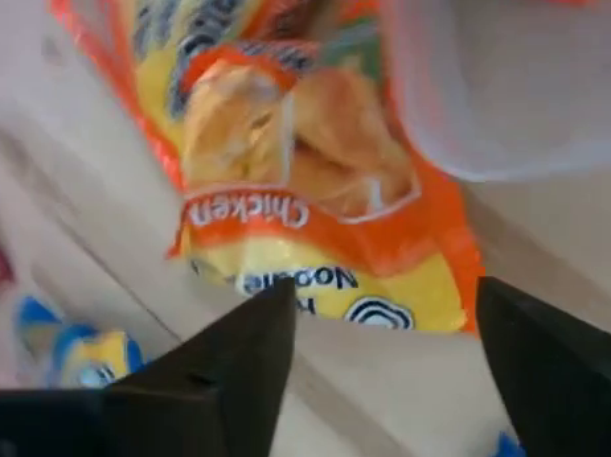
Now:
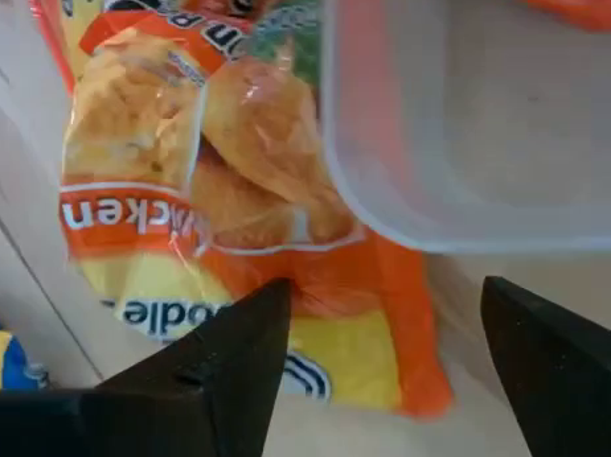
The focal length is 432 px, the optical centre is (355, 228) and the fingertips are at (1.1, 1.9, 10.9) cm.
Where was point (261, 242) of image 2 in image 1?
[350, 210]
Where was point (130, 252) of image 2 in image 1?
[240, 238]
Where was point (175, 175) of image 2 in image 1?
[268, 171]
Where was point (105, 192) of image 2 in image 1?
[215, 194]
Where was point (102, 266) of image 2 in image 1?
[222, 251]
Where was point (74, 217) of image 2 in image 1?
[198, 216]
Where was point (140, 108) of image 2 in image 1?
[232, 125]
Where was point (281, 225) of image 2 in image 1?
[360, 193]
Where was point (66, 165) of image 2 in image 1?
[186, 178]
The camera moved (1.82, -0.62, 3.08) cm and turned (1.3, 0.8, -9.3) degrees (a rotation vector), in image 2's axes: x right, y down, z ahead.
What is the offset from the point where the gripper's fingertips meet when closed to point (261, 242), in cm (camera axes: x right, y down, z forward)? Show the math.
Match in image 1: (350, 210)
Lens distortion: small
Corrected for the turn = (350, 210) rotated by (-1.3, -0.8, 9.3) degrees = (346, 219)
Shift in x = 346 - 261 = 85 px
Pixels from centre = 346 - 355 = -9 px
Depth = (focal length × move right - pixels from centre × move ahead) / shift = (432 × 1.82 - (-9) × 3.08) / 85 = (786.24 - (-27.72)) / 85 = 813.96 / 85 = 9.6 cm
Right of the camera = (x - centre x) × depth / focal length = (261 - 355) × 9.6 / 432 = -2.1 cm
Down from the camera = (y - centre y) × depth / focal length = (242 - 228) × 9.6 / 432 = 0.3 cm
From the fingertips = (right, down, depth) - fingertips = (-2.1, 0.3, 9.6) - (1.1, 1.9, 10.9) = (-3.2, -1.6, -1.3) cm
Would the fingertips close on that exact spot? no
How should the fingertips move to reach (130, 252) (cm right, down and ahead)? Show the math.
Match in image 1: (240, 238)
Lens distortion: small
Corrected for the turn = (240, 238) rotated by (-1.3, -0.8, 9.3) degrees = (233, 229)
Shift in x = 233 - 130 = 103 px
Pixels from centre = 233 - 355 = -122 px
Depth = (focal length × move right - pixels from centre × move ahead) / shift = (432 × 1.82 - (-122) × 3.08) / 103 = (786.24 - (-375.76)) / 103 = 1162 / 103 = 11.3 cm
Right of the camera = (x - centre x) × depth / focal length = (130 - 355) × 11.3 / 432 = -5.9 cm
Down from the camera = (y - centre y) × depth / focal length = (252 - 228) × 11.3 / 432 = 0.6 cm
From the fingertips = (right, down, depth) - fingertips = (-5.9, 0.6, 11.3) - (1.1, 1.9, 10.9) = (-7.0, -1.3, 0.4) cm
Would the fingertips close on that exact spot? no
